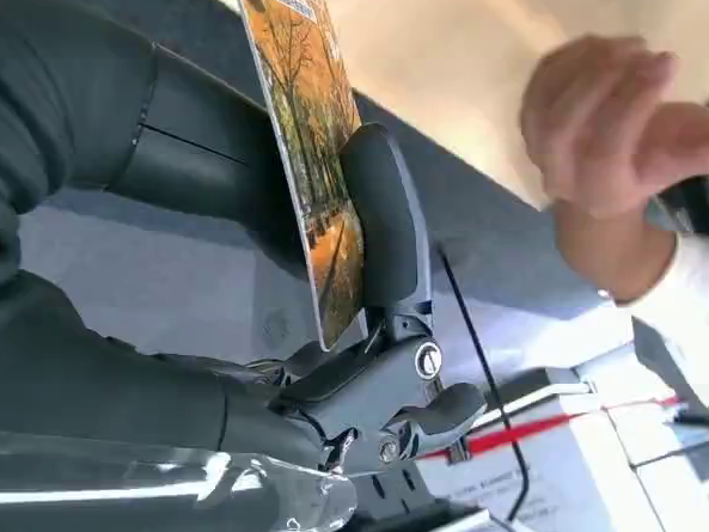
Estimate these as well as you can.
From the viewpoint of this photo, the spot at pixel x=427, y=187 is 70 inches away.
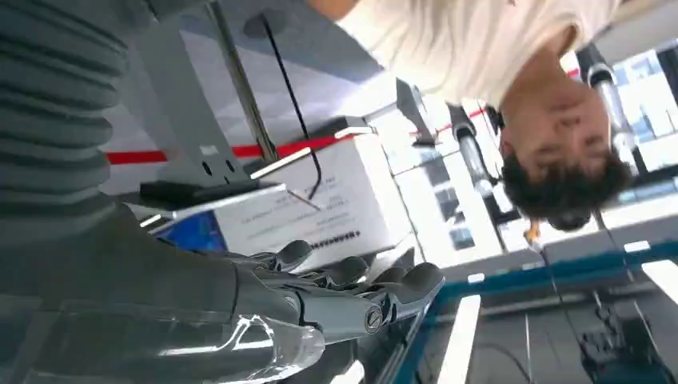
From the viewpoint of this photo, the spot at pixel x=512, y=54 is 24 inches away.
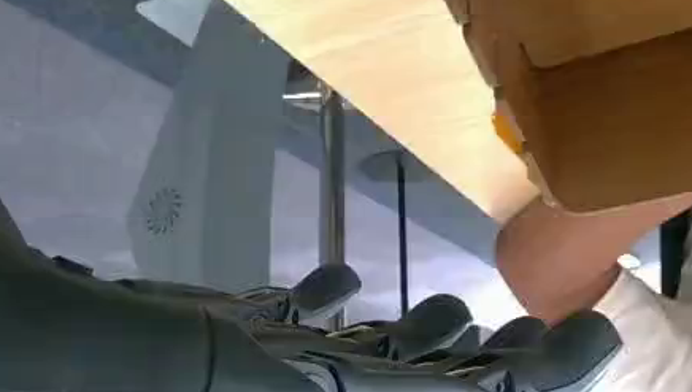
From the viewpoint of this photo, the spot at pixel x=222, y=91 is 56 inches away.
